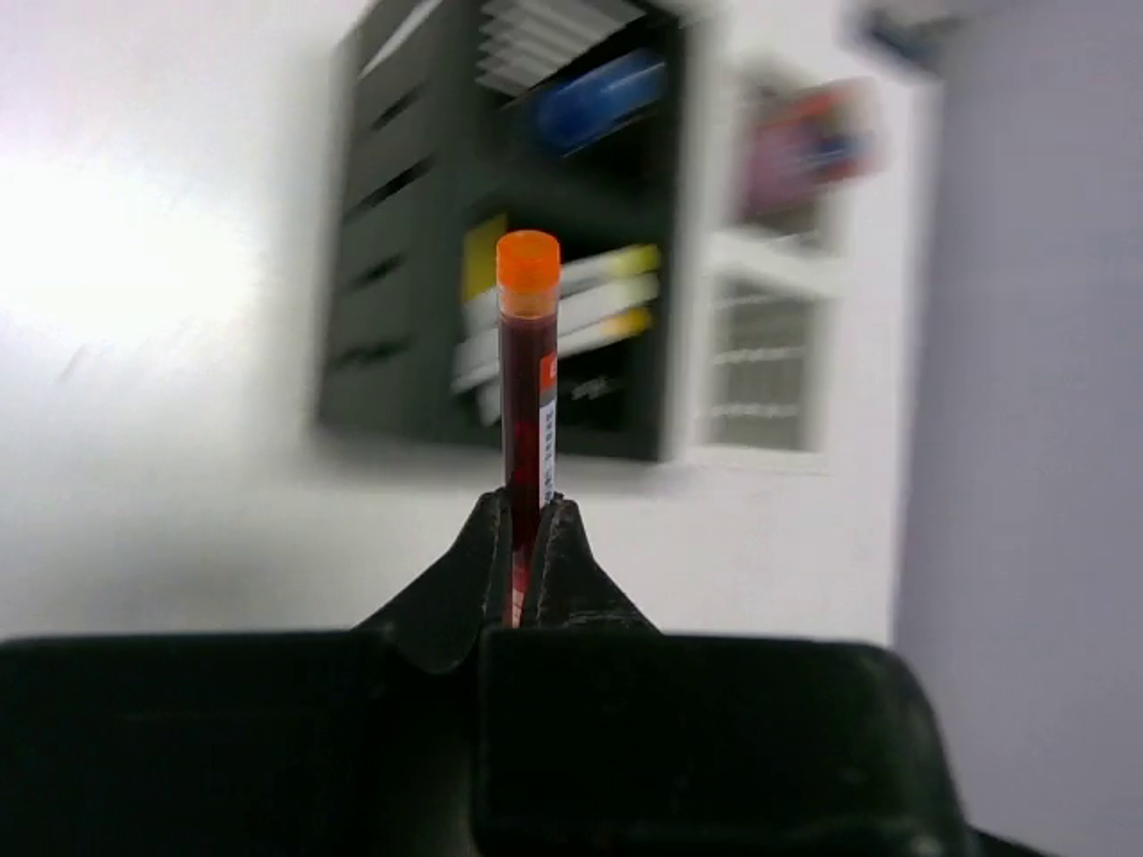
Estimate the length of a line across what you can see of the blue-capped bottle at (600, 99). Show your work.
Actual size ~ 2.0 cm
Opposite edges: (589, 72), (613, 129)
Apparent size = sqrt((613 - 589)**2 + (129 - 72)**2) = 62 px
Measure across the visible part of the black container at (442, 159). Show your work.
Actual size ~ 14.8 cm
Opposite edges: (338, 206), (674, 233)
Apparent size = sqrt((674 - 338)**2 + (233 - 206)**2) = 337 px
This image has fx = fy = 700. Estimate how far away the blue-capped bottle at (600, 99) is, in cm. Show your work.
Distance from the camera = focal length * actual size / apparent size = 700 * 2.0 / 62 = 22.6 cm
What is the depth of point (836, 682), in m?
0.033
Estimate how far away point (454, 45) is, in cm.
23.3
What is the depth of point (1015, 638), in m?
0.578
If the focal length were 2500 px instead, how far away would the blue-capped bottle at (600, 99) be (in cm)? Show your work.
Distance from the camera = focal length * actual size / apparent size = 2500 * 2.0 / 62 = 80.6 cm
